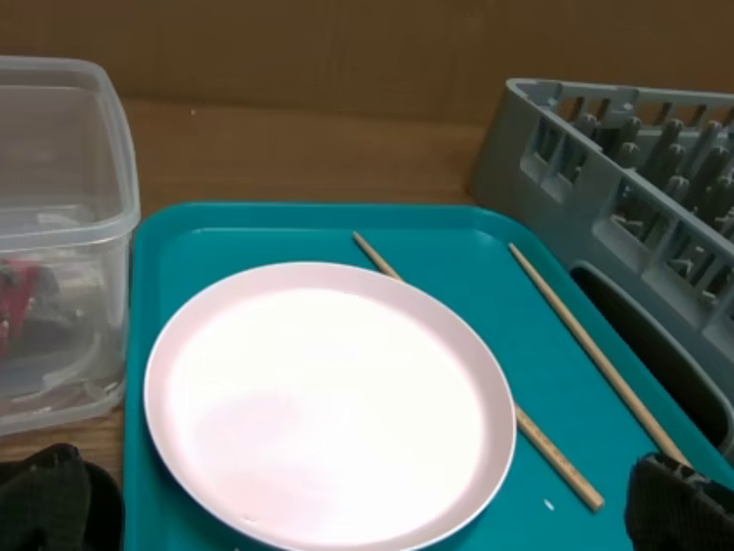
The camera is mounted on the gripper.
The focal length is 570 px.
Would the plate at (333, 421) remain out ahead of the end effector after it moves 4.2 inches forward? Return a boolean.
Answer:
true
gripper to the plate at (333, 421): go left or go right?
Answer:
left
